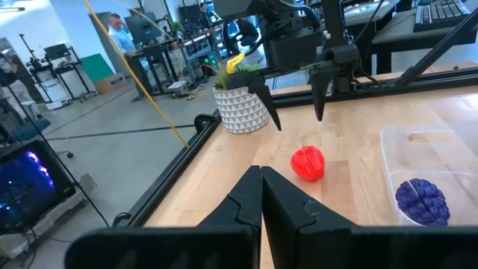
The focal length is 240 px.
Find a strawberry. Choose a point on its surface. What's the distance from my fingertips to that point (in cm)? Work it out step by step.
Where the fingertips would meet: pixel (263, 179), depth ≈ 11.0 cm
Strawberry: pixel (308, 162), depth ≈ 40.7 cm
Forward = object depth - fingertip depth = 40.7 - 11.0 = 29.7 cm
Right of the fingertips ≈ 10.3 cm
Down from the fingertips ≈ 2.4 cm
Straight-line distance = √(forward² + right² + down²) = √(29.7² + 10.3² + 2.4²) = 31.5 cm
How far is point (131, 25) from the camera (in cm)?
395.0
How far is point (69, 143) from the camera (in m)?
3.568
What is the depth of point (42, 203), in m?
1.857
